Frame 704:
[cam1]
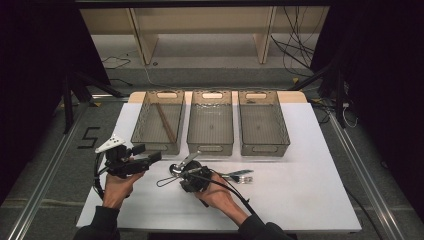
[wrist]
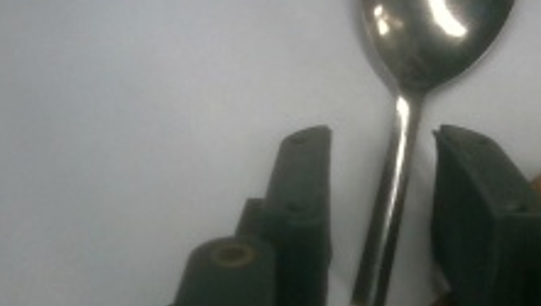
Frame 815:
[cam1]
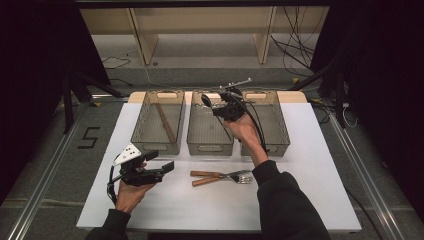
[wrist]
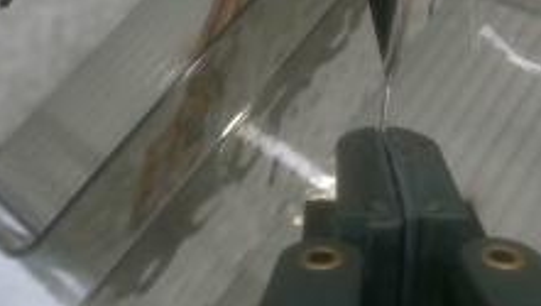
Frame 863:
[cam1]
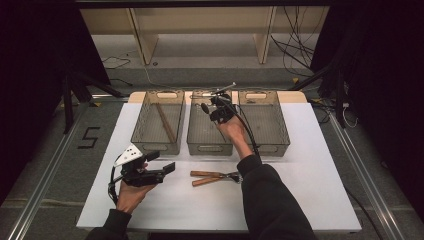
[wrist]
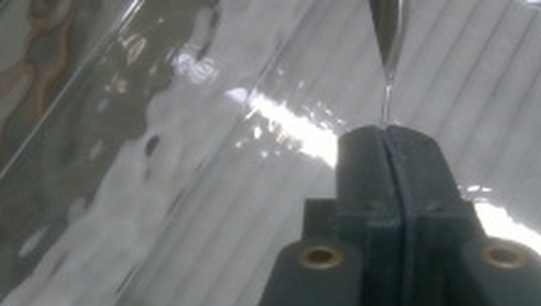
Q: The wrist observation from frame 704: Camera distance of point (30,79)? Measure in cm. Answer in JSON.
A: {"estimate_cm": 13.4}
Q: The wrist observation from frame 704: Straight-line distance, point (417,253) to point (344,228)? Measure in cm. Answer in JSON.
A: {"estimate_cm": 1.6}
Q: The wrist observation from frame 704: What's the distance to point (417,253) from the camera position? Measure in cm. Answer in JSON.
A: {"estimate_cm": 10.7}
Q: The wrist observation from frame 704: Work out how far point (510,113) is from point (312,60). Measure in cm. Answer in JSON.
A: {"estimate_cm": 4.6}
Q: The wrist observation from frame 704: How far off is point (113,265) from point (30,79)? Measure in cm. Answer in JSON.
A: {"estimate_cm": 5.1}
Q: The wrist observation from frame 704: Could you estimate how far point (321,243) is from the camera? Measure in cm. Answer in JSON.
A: {"estimate_cm": 7.0}
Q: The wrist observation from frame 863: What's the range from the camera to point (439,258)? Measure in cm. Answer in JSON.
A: {"estimate_cm": 7.7}
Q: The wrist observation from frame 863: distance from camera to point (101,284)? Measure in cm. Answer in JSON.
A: {"estimate_cm": 18.3}
